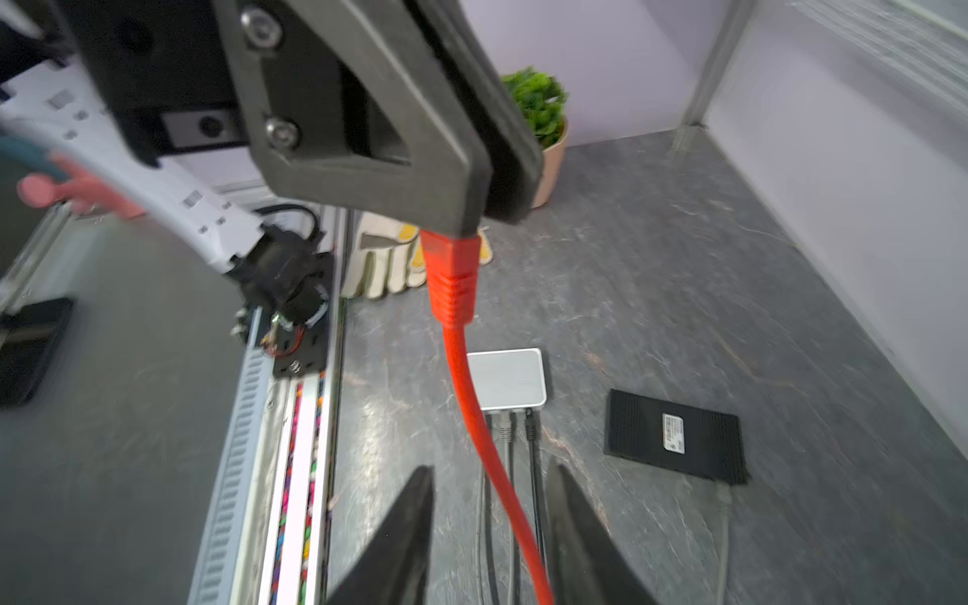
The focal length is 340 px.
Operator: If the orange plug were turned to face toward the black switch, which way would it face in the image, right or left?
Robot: right
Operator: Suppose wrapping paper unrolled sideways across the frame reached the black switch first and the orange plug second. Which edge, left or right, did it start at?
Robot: right
